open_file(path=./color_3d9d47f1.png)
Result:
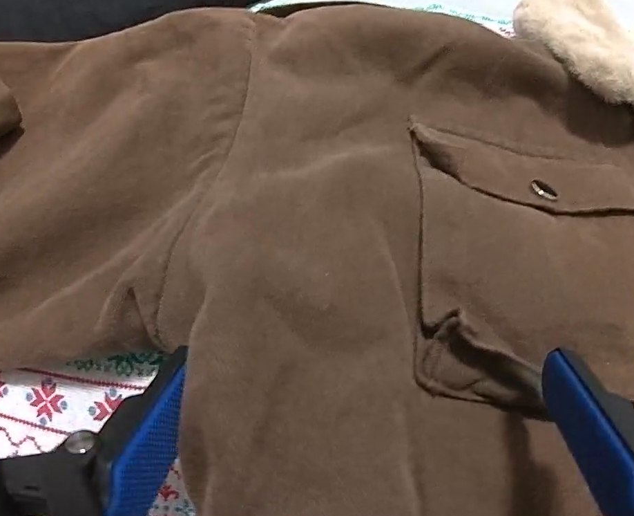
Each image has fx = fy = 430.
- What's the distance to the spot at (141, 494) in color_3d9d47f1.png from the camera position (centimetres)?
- 7.5 cm.
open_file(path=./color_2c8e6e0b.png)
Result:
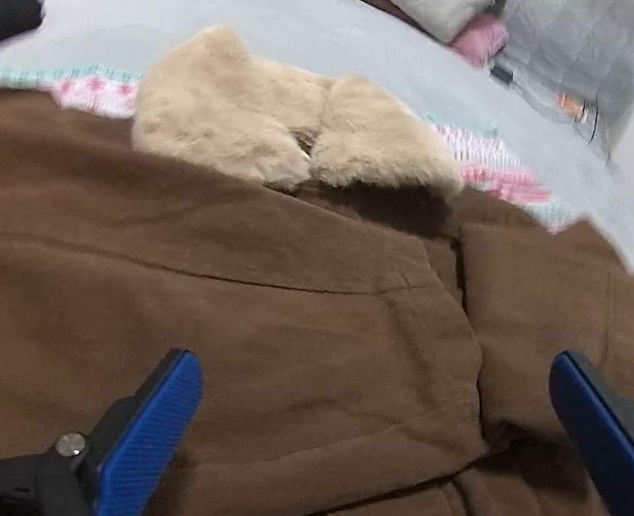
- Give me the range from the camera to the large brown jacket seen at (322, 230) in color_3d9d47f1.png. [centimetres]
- 15.4 cm.
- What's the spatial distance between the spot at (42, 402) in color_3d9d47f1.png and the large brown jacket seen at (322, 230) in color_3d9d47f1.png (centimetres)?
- 13.1 cm.
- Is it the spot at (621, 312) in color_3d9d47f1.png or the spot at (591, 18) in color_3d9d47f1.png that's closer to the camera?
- The spot at (621, 312) in color_3d9d47f1.png.
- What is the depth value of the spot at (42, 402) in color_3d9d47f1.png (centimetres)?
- 13.4 cm.
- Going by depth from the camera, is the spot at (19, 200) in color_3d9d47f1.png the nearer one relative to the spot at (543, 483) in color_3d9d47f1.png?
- No.
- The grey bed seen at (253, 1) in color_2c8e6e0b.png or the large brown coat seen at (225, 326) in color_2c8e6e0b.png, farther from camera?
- The grey bed.
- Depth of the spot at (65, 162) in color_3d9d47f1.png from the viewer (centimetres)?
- 16.1 cm.
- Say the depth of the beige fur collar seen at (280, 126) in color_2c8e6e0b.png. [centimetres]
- 29.4 cm.
